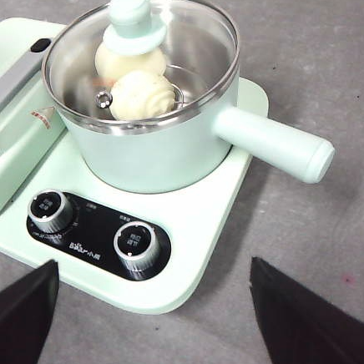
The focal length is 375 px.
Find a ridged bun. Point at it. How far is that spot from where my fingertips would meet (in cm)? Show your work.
Where the fingertips would meet: at (155, 270), depth: about 12.3 cm
Ridged bun: at (141, 97), depth: about 31.0 cm
Forward = object depth - fingertip depth = 31.0 - 12.3 = 18.7 cm
Right of the fingertips: about -1.0 cm
Down from the fingertips: about -9.9 cm
Straight-line distance = sqrt(forward^2 + right^2 + down^2) = sqrt(18.7^2 + (-1.0)^2 + (-9.9)^2) = 21.2 cm
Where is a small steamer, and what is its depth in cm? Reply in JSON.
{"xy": [155, 149], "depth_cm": 27.9}
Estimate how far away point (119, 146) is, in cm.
27.9
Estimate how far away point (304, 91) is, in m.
0.445
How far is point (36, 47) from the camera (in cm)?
35.5
